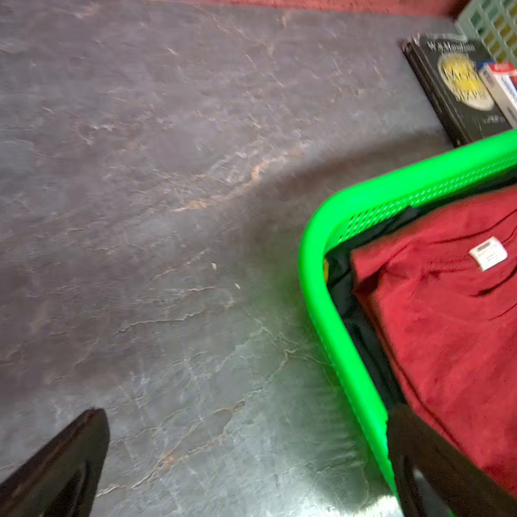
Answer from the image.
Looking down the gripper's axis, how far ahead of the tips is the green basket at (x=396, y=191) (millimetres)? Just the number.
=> 174
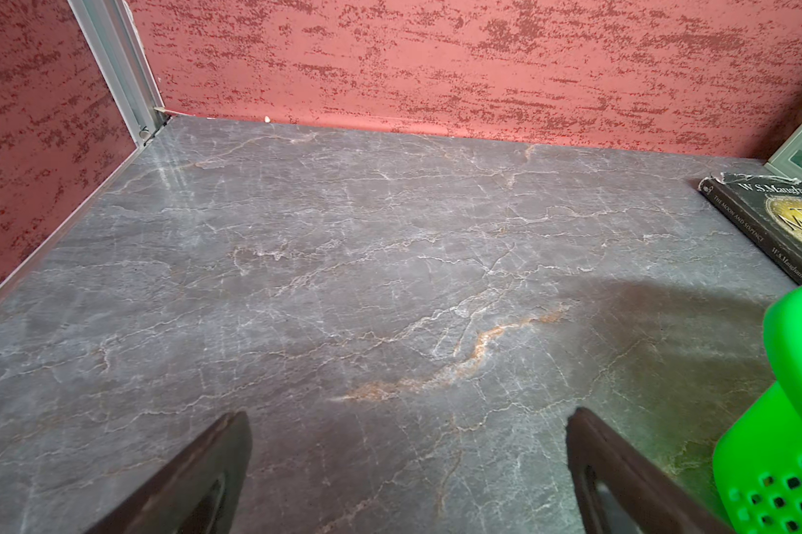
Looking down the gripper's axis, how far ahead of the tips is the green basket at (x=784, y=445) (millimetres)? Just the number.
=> 24
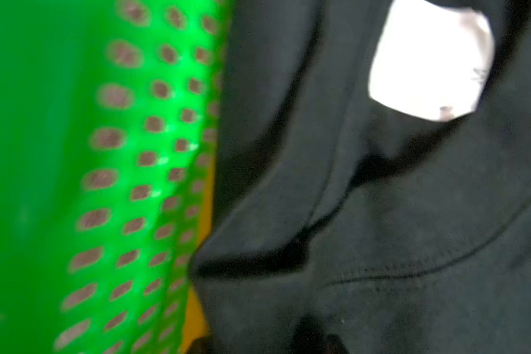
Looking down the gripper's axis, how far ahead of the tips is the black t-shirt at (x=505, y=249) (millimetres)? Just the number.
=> 15
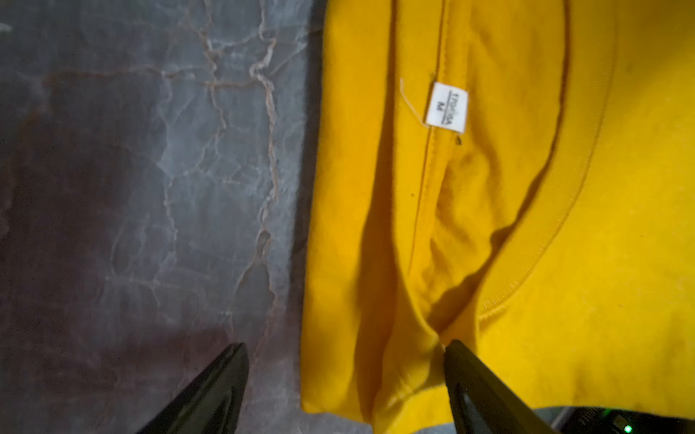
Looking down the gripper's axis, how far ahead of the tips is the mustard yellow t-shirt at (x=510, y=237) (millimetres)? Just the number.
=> 29
